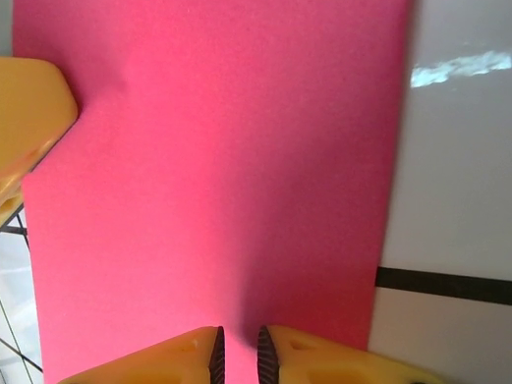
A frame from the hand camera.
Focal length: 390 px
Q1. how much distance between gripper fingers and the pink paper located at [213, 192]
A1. I estimate 3.8 centimeters.

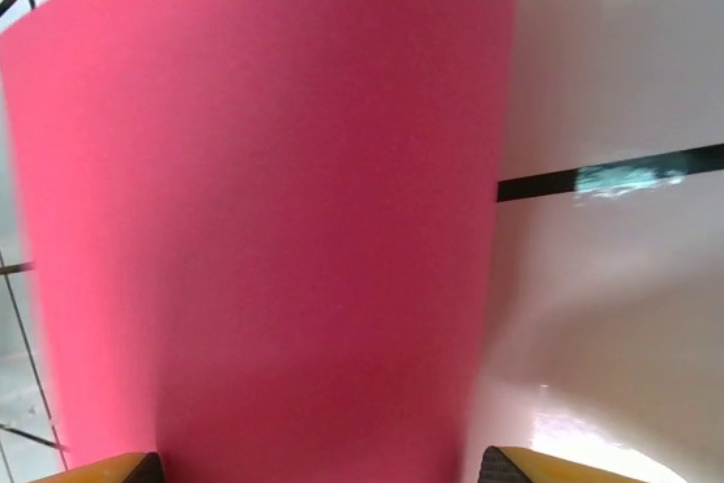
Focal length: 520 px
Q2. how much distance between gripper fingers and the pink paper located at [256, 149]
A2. I estimate 5.9 centimeters.

